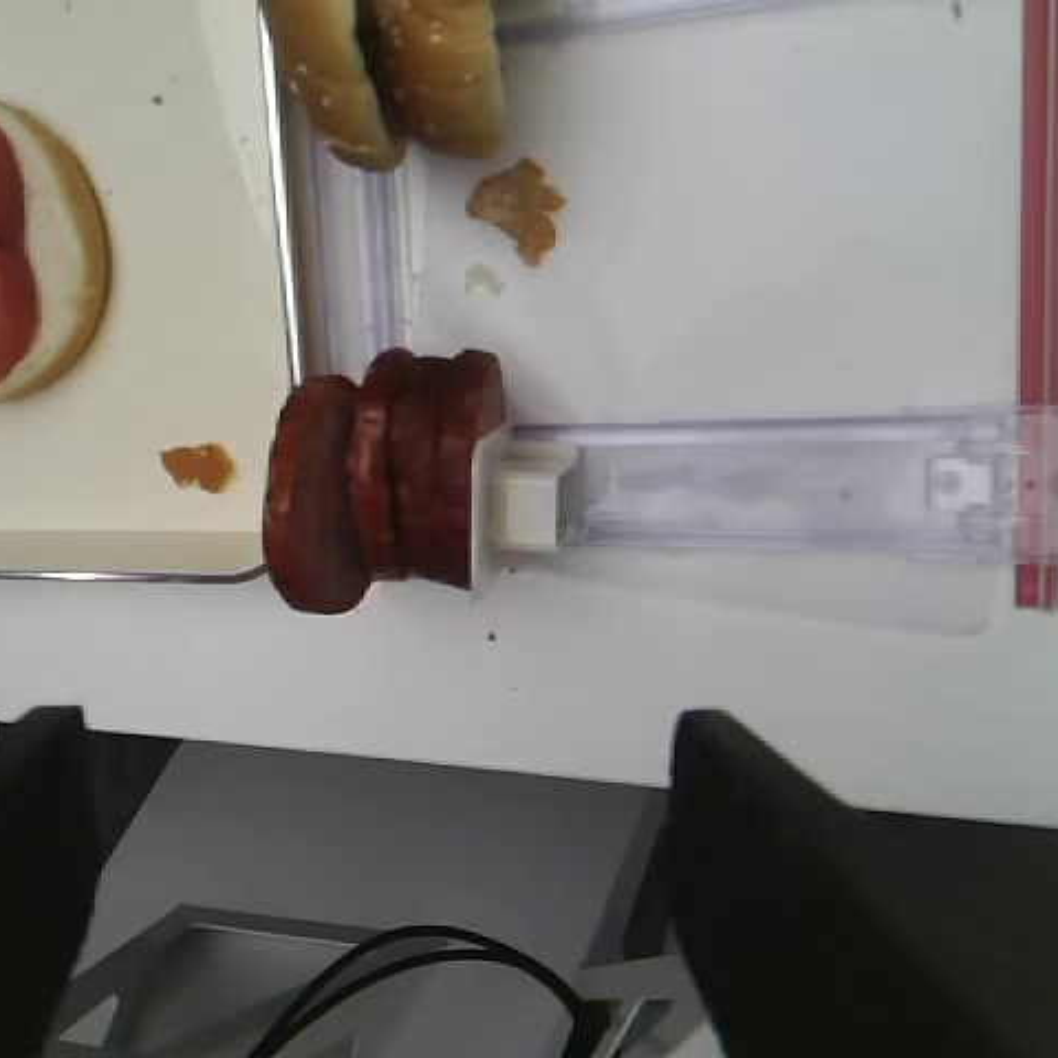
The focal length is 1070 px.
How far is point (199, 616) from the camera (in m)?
0.351
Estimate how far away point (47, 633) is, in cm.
37.4
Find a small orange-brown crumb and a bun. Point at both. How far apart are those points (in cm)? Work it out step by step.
Small orange-brown crumb: at (203, 463), depth: about 33.8 cm
Bun: at (433, 45), depth: about 21.9 cm
Difference across the image: about 10.5 cm
Depth difference = 33.8 - 21.9 = 11.9 cm
Straight-line distance = sqrt(difference across the image^2 + depth difference^2) = sqrt(10.5^2 + 11.9^2) = 15.9 cm
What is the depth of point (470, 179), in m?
0.296
